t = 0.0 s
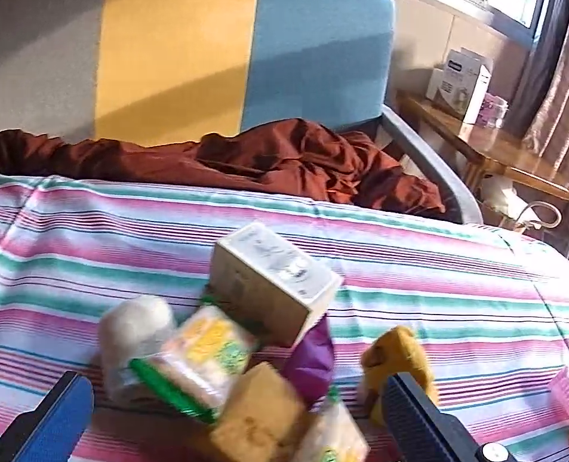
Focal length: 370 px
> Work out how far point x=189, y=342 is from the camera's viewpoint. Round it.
approx. 21cm
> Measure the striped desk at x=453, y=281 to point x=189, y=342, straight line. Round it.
approx. 33cm
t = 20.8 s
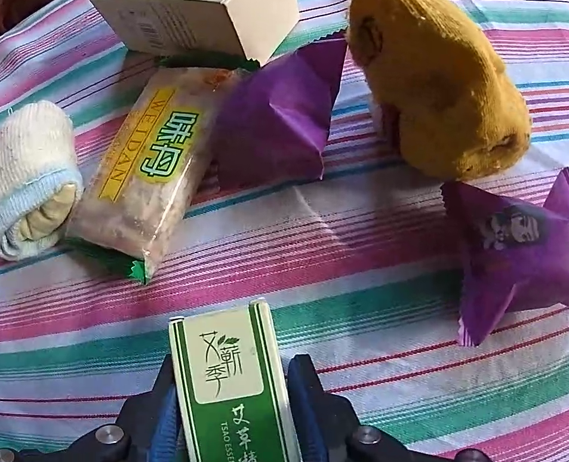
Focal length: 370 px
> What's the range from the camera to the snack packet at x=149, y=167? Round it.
approx. 14cm
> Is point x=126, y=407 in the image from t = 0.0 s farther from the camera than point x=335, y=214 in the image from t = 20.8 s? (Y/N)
Y
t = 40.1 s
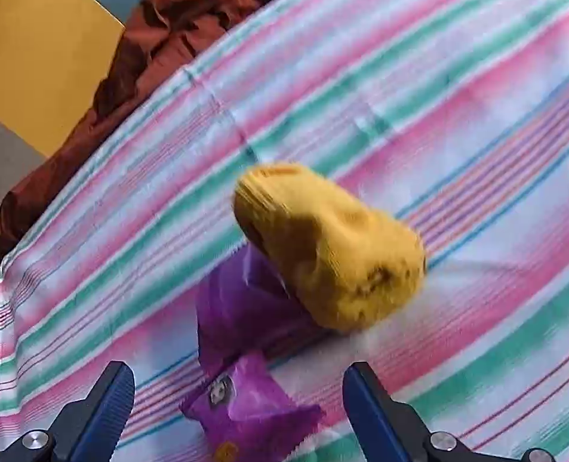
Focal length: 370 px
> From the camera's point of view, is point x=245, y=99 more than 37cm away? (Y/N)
N
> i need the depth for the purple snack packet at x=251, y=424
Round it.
approx. 14cm
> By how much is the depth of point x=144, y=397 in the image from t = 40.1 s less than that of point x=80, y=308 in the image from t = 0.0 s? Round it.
6cm
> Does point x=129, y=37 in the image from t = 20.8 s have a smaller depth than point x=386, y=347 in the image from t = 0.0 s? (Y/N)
Y
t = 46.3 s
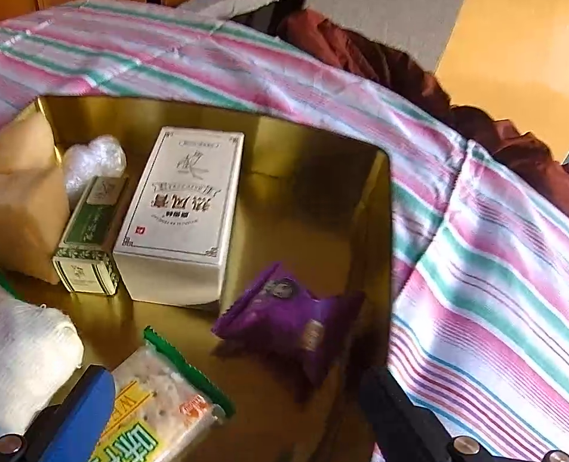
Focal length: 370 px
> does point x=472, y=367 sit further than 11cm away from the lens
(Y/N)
Y
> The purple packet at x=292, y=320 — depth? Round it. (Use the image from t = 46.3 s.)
approx. 17cm
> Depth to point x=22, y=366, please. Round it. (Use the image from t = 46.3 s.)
approx. 12cm
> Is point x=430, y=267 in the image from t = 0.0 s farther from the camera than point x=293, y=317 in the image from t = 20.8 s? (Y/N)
Y
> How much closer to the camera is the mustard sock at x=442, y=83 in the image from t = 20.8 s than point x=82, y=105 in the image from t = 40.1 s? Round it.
66cm
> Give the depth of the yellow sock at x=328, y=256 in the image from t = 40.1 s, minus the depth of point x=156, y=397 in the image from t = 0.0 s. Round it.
-8cm
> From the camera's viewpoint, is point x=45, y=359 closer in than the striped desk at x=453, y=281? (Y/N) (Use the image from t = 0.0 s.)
Y
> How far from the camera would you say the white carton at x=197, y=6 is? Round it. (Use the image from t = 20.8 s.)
approx. 13cm
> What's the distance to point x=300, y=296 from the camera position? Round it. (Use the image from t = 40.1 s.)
approx. 15cm
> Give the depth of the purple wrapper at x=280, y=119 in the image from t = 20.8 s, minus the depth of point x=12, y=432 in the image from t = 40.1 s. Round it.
-13cm
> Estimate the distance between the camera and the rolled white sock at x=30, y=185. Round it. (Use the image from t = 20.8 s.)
approx. 13cm
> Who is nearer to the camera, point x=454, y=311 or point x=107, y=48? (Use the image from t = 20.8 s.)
point x=454, y=311
